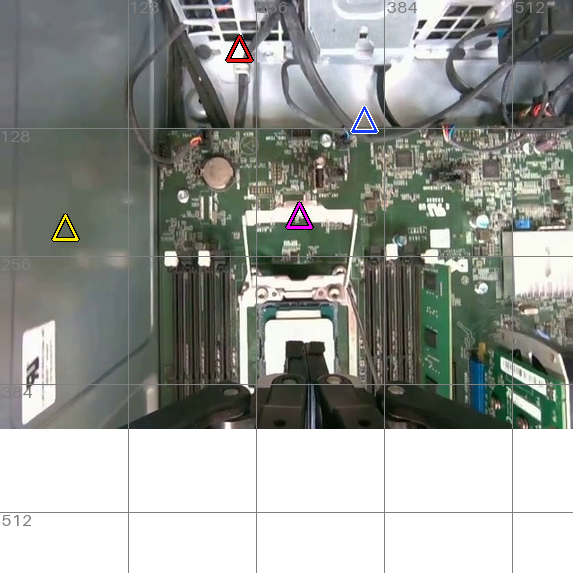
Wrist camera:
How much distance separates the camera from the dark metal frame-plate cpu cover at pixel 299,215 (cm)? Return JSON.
{"estimate_cm": 23.2}
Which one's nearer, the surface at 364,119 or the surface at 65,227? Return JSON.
{"estimate": "surface at 65,227"}
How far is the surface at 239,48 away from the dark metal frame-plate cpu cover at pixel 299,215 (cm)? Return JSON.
{"estimate_cm": 12.7}
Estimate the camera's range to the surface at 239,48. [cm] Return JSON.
{"estimate_cm": 24.9}
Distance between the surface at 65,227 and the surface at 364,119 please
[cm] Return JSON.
{"estimate_cm": 19.4}
